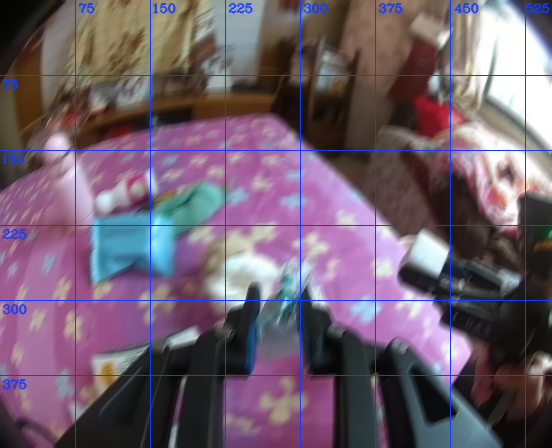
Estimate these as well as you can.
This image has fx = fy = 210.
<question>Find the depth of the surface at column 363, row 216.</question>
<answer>about 37.2 centimeters</answer>
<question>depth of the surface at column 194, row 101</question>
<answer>about 106.0 centimeters</answer>
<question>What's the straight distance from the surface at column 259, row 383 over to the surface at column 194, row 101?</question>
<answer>about 141.8 centimeters</answer>
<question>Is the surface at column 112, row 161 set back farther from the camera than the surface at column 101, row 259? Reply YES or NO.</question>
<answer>YES</answer>
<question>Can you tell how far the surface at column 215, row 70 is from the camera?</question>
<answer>about 115.5 centimeters</answer>
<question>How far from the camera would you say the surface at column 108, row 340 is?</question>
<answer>about 16.2 centimeters</answer>
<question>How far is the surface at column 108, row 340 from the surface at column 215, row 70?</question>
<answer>about 168.2 centimeters</answer>
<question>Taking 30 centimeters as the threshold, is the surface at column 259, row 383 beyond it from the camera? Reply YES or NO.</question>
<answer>NO</answer>
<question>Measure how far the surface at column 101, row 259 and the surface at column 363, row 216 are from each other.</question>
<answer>about 42.8 centimeters</answer>
